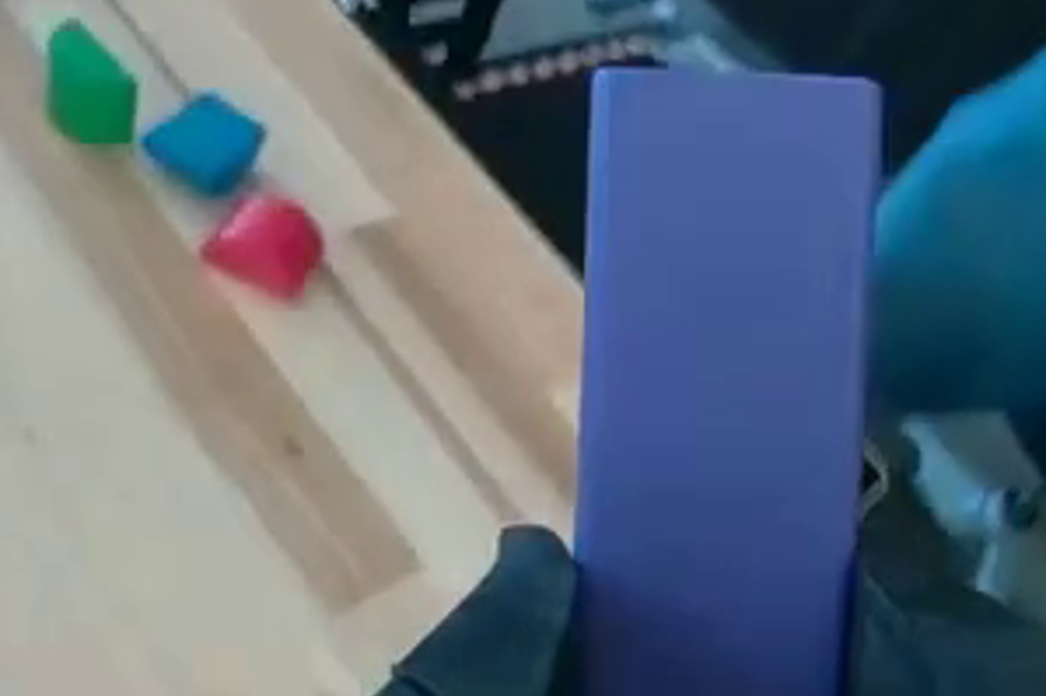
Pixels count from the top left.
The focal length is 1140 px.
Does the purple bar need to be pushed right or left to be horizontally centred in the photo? left
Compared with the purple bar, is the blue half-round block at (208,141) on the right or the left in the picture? left
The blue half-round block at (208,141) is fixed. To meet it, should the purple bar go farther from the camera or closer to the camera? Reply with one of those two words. farther
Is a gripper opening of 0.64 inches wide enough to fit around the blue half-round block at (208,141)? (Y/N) N.
